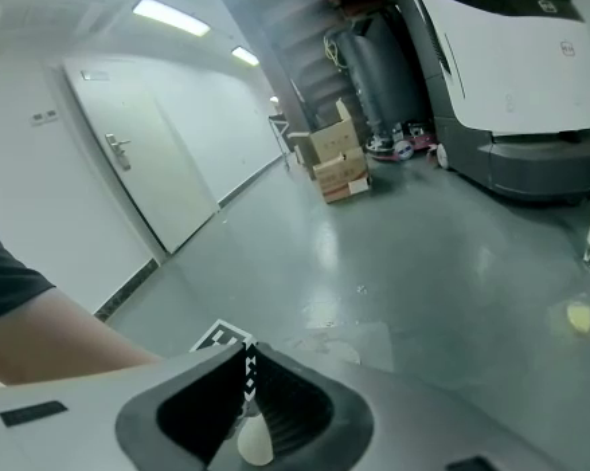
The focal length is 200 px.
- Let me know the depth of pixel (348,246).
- 764 millimetres or so.
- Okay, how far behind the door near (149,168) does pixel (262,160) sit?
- About 2203 millimetres.
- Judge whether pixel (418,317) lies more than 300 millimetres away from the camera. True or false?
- True
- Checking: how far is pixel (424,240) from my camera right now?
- It's about 629 millimetres away.
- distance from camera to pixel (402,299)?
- Its depth is about 481 millimetres.
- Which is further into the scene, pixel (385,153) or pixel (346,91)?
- That's pixel (346,91).
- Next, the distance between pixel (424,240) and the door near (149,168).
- Just about 1953 millimetres.
